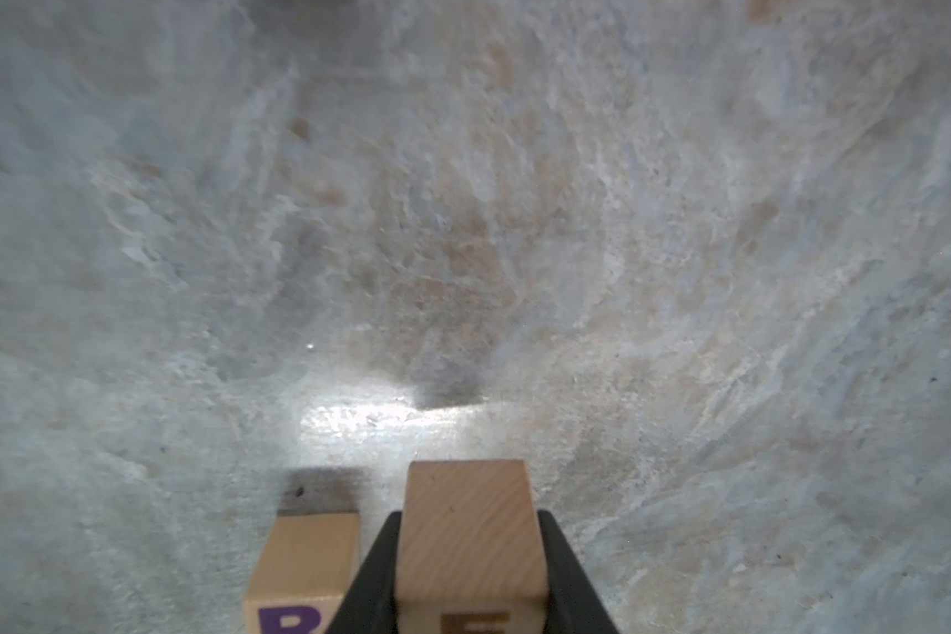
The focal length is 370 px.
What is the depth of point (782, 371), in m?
0.147
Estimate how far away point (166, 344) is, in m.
0.112
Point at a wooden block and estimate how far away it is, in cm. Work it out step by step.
Location: (473, 576)
Opposite edges: (398, 551), (543, 551)
Size in the image = 543 − 398 = 145 px
Physical size ≈ 2.9 cm
Depth = focal length × physical size / size in the image = 370 × 2.9 / 145 = 7.4 cm
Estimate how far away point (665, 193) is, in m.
0.119
